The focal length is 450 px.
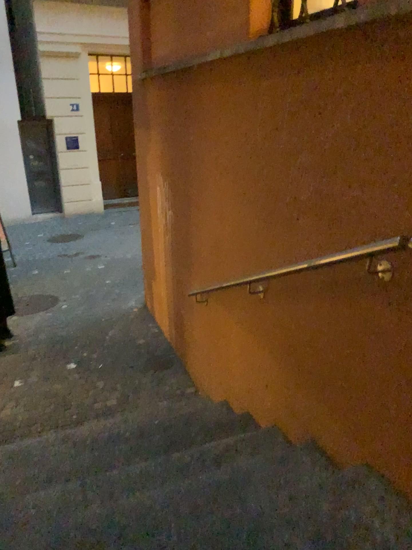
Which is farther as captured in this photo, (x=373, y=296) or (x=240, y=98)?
(x=240, y=98)

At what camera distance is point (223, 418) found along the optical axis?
2873mm

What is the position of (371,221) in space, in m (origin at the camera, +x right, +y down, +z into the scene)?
(0.56, -0.16, 1.54)

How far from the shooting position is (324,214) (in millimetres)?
1790

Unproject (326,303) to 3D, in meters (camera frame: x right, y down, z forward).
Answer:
(0.49, 0.14, 1.85)

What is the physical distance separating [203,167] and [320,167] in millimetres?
1317

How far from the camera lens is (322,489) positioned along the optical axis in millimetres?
1613

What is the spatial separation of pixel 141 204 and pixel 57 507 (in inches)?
128

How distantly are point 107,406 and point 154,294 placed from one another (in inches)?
60.6

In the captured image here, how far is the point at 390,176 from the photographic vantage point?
4.69ft

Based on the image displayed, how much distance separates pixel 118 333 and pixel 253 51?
331 centimetres

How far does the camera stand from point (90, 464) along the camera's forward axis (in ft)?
7.84

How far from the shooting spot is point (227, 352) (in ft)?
9.76

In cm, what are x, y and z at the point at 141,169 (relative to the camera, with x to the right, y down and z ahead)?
(-64, -99, 456)

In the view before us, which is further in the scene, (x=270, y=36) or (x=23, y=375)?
(x=23, y=375)

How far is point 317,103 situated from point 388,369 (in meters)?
1.01

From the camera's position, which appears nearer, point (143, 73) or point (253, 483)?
point (253, 483)

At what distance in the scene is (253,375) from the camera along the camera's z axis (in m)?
2.63

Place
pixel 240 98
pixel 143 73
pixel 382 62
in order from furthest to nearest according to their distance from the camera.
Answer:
pixel 143 73 → pixel 240 98 → pixel 382 62

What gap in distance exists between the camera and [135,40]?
4387mm

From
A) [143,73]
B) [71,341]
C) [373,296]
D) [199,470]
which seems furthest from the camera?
[71,341]

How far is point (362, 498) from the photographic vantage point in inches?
61.3

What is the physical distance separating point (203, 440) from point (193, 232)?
4.85ft
